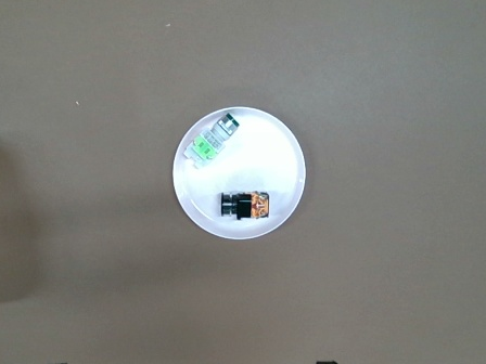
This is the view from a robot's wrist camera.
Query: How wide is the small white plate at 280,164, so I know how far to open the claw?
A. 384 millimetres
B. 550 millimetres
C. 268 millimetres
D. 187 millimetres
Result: D
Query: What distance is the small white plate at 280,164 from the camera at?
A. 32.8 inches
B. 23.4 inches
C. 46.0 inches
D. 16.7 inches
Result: B
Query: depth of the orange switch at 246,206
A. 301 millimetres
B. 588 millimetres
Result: B
